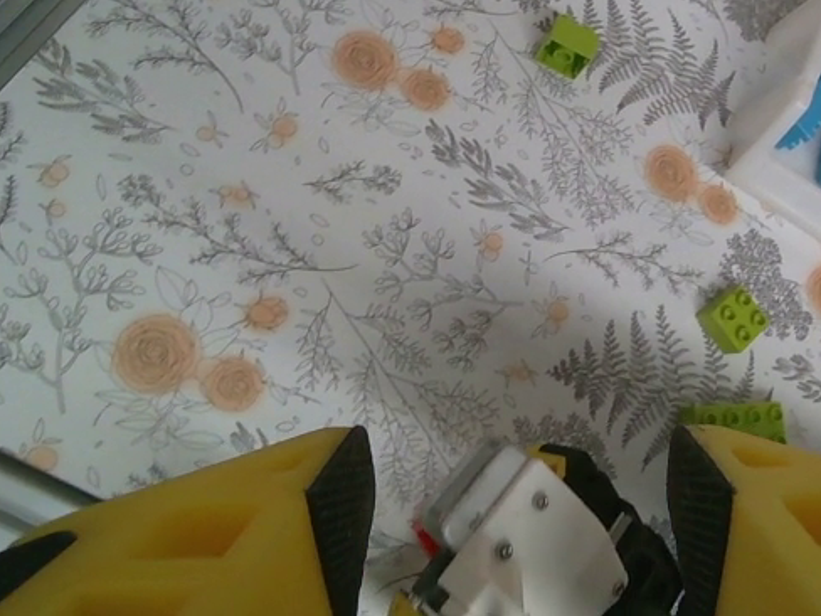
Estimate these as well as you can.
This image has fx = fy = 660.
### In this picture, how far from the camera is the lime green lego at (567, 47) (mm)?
415 mm.

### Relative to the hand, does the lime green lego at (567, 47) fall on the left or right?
Right.

